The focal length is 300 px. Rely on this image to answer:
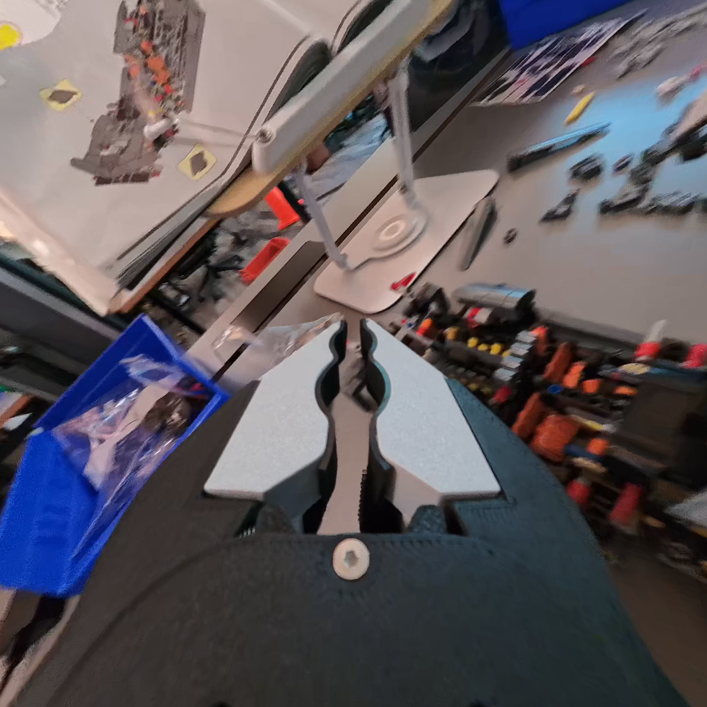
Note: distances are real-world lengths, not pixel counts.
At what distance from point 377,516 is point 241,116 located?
0.996 ft

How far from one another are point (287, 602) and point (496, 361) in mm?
167

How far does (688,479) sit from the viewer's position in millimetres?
107

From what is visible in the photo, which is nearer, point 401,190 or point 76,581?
point 76,581

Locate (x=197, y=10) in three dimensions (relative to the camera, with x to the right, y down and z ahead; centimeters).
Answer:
(-11.5, -25.3, 21.8)

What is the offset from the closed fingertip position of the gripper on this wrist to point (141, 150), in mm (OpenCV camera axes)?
(-164, -142, 78)

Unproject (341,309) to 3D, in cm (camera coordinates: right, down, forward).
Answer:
(-1.5, -5.4, 36.3)

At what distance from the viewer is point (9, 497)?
0.979 feet

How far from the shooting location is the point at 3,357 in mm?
473

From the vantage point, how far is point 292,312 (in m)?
0.426

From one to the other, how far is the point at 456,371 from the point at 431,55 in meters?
0.629

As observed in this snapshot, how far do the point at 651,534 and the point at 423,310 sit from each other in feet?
0.593

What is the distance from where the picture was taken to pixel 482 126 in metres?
0.435

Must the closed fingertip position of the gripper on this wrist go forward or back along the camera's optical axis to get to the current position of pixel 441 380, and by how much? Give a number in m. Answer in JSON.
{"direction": "back", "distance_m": 0.057}

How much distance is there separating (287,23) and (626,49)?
1.297 feet

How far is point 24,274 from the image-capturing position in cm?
44.0

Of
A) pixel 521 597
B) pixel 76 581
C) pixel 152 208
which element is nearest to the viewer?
pixel 521 597

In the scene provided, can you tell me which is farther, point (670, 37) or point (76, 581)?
point (670, 37)

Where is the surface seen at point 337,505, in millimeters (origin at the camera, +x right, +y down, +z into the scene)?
(-12, 112, 218)

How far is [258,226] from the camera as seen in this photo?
12.883ft

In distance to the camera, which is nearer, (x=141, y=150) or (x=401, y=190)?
(x=141, y=150)

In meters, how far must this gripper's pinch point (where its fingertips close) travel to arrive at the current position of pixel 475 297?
0.096

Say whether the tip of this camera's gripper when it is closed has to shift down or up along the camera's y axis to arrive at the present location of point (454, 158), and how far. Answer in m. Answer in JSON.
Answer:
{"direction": "up", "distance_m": 0.264}

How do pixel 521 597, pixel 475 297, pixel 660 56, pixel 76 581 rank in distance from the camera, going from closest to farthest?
pixel 521 597 < pixel 475 297 < pixel 76 581 < pixel 660 56

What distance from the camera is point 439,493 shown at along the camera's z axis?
2.48 inches

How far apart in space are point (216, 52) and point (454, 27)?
1.732 feet

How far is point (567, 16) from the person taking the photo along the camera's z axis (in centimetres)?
45.4
